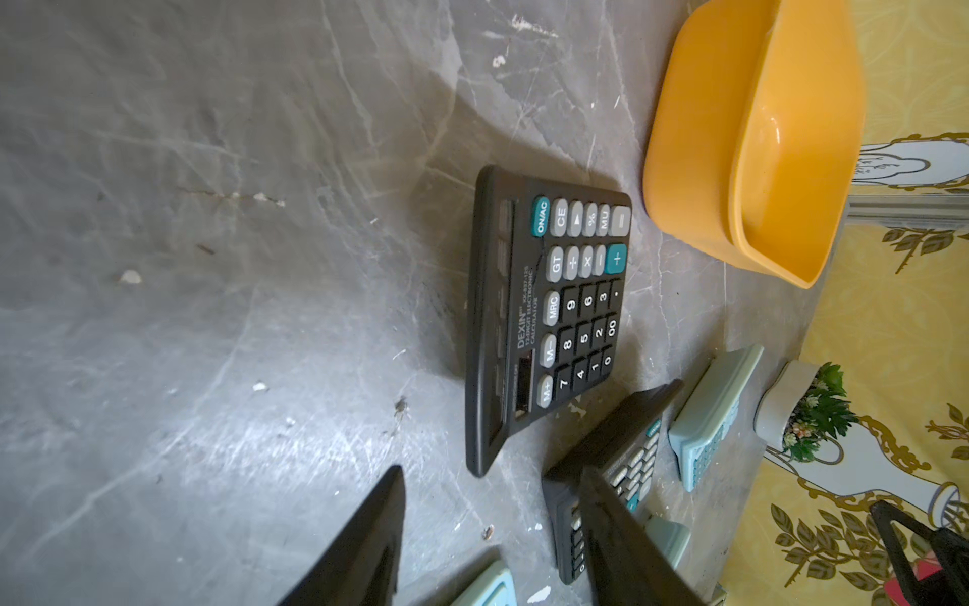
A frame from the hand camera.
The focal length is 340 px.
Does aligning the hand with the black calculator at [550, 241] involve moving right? yes
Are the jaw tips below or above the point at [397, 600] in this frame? above
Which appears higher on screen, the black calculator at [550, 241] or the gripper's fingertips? the black calculator at [550, 241]
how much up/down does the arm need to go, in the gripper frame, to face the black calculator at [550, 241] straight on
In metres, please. up: 0.035 meters
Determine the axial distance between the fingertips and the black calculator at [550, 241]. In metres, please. 0.098 meters
